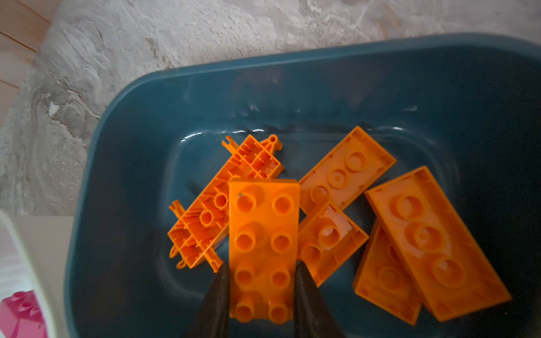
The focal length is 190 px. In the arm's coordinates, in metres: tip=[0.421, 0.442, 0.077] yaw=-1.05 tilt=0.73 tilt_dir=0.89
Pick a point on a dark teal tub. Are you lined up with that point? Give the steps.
Dark teal tub: at (131, 146)
Where the gripper would land if lowered straight down: (255, 273)
Offset right in the picture: about -0.102 m
Offset up in the picture: about 0.073 m
Picture right, in the arm's axes = (cos(yaw), sin(yaw)) = (cos(-1.05), sin(-1.05)) = (0.498, -0.867)
Picture up, in the arm's axes = (-sin(yaw), cos(yaw)) = (0.867, 0.498)
Move = offset right * picture right + offset up * picture up = -0.102 * (0.498, -0.867) + 0.073 * (0.867, 0.498) = (0.012, 0.125) m
Target = tip + move = (0.421, 0.442) + (0.012, 0.125) = (0.433, 0.567) m
Length of the move = sqrt(0.012^2 + 0.125^2) = 0.126 m
Lined up (within 0.02 m)? 0.126 >= 0.02, so no
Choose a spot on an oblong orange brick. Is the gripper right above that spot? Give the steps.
Oblong orange brick: at (263, 234)
Where the gripper would land if lowered straight down: (255, 273)
Offset right in the picture: about 0.008 m
Offset up in the picture: about 0.020 m
Picture right, in the arm's axes = (cos(yaw), sin(yaw)) = (cos(-1.05), sin(-1.05)) = (0.498, -0.867)
Picture up, in the arm's axes = (-sin(yaw), cos(yaw)) = (0.867, 0.498)
Move = offset right * picture right + offset up * picture up = 0.008 * (0.498, -0.867) + 0.020 * (0.867, 0.498) = (0.021, 0.003) m
Target = tip + move = (0.421, 0.442) + (0.021, 0.003) = (0.442, 0.445) m
Length of the move = sqrt(0.021^2 + 0.003^2) = 0.021 m
Lined up (within 0.02 m)? 0.021 >= 0.02, so no
